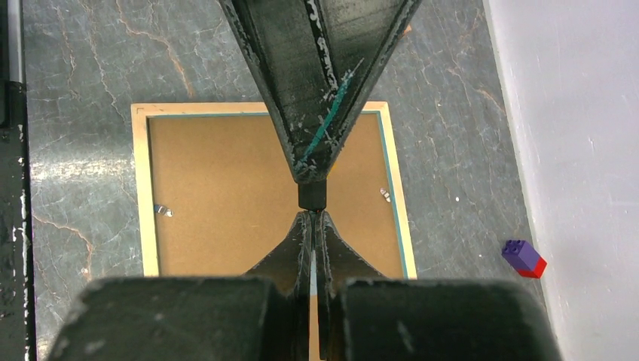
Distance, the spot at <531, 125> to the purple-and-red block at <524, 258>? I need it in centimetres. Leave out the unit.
24
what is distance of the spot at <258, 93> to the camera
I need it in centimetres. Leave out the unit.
43
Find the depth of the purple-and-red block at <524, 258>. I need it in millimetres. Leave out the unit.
511
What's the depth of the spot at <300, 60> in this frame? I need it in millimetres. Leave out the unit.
106
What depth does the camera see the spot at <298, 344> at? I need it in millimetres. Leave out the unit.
62
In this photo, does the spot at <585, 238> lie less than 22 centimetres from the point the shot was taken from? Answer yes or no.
no
